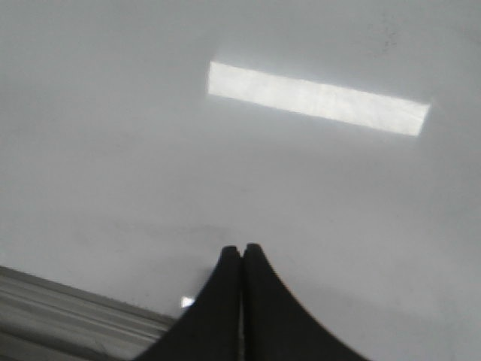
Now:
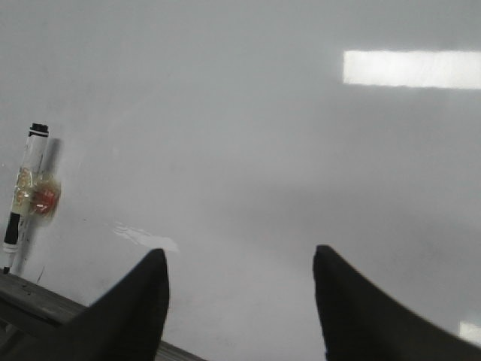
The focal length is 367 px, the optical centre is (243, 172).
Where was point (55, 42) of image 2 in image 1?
out of view
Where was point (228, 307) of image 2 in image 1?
out of view
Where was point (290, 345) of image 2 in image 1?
[70, 201]
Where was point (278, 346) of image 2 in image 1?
[49, 204]
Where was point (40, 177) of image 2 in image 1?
out of view
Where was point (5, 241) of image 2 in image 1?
out of view
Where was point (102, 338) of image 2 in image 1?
on the gripper
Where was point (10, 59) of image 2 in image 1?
out of view
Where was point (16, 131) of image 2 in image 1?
out of view
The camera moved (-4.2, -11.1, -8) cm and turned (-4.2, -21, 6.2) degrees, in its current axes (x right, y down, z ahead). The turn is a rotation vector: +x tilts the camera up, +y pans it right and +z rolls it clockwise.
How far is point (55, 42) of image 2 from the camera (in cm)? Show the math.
Same point in image 1: out of view, so can't triangulate
Depth ~ 34.1 cm
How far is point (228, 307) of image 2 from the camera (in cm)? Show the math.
Same point in image 1: out of view, so can't triangulate
Depth ~ 26.4 cm
